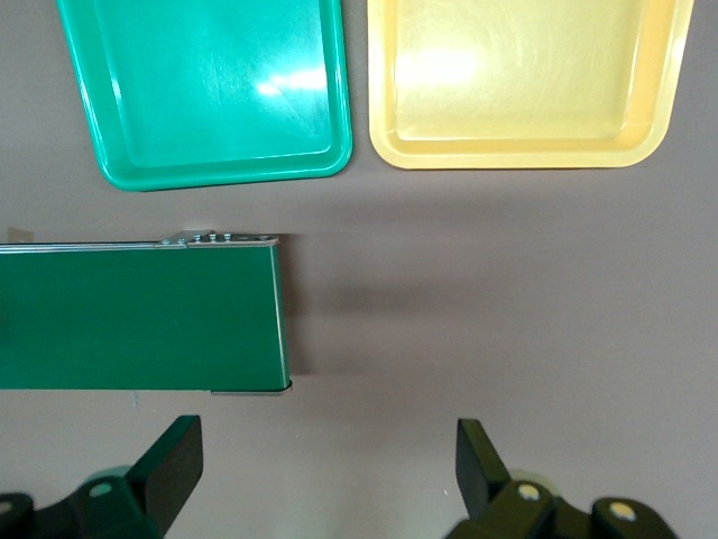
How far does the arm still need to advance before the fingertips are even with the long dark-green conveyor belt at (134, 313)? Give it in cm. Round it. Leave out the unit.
26
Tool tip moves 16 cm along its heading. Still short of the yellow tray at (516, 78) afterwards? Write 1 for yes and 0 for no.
1
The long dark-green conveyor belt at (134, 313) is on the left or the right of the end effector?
left
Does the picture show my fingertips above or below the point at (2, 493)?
above
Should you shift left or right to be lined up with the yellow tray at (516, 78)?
right
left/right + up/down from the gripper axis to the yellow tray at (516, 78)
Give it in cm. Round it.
16 to the right, then 21 up
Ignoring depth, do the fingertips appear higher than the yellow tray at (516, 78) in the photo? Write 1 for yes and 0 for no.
0
